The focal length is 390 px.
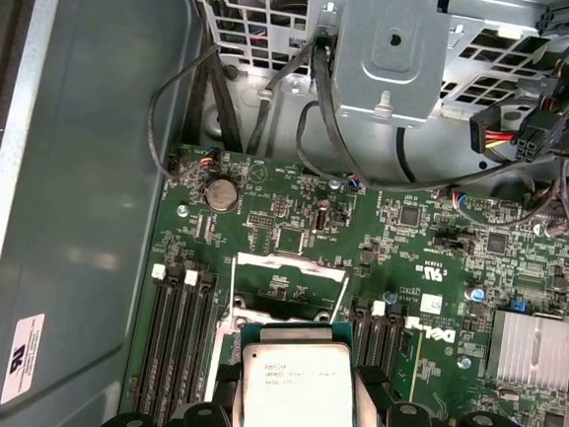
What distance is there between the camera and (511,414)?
0.797ft

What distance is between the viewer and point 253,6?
0.670ft

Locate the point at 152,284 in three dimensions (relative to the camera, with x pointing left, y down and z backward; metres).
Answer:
(0.086, 0.046, -0.249)

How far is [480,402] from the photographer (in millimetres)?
244

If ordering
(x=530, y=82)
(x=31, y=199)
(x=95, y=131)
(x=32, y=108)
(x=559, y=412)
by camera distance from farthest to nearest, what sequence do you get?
(x=559, y=412) > (x=530, y=82) > (x=95, y=131) > (x=31, y=199) > (x=32, y=108)

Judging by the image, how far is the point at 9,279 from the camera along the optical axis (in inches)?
4.91

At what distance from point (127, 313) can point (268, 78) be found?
0.19 meters

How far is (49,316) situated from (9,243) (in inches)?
1.75

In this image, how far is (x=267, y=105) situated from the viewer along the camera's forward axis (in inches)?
10.95

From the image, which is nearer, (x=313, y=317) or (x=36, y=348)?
(x=36, y=348)

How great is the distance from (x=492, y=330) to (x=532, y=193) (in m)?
0.09

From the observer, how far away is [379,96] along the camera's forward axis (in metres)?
0.18

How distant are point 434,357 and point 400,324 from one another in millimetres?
33

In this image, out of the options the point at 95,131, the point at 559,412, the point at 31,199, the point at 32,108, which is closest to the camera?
the point at 32,108

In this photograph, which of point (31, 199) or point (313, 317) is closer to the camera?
point (31, 199)

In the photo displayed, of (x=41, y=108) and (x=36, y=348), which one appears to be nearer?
(x=41, y=108)

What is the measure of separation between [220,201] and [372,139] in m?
0.11

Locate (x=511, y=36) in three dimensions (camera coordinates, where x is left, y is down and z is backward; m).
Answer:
(-0.110, -0.085, -0.193)

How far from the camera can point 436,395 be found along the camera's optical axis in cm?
24.4

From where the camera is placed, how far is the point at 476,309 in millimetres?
247

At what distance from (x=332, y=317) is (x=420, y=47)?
16.0 cm

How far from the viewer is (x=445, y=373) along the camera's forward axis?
0.806ft

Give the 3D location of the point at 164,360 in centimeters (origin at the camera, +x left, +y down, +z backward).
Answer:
(7.7, 9.4, -24.2)
